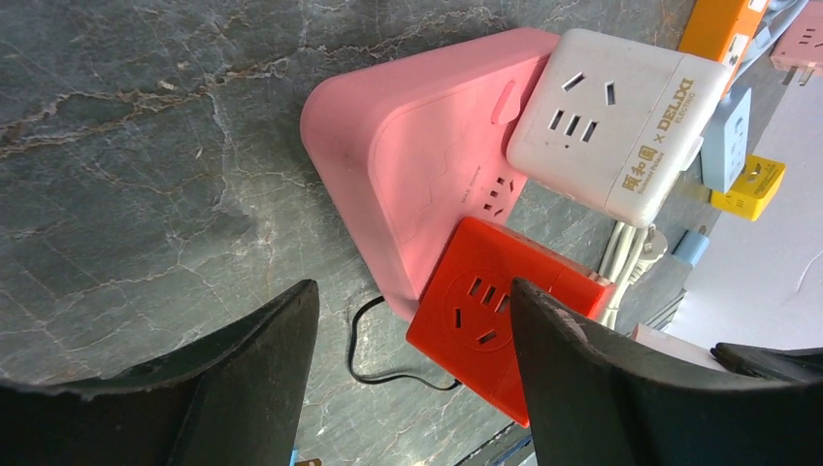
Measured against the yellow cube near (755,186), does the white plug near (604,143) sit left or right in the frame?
left
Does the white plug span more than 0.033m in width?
yes
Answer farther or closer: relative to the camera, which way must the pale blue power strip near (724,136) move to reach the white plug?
closer
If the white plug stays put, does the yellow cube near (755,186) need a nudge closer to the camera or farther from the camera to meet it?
closer
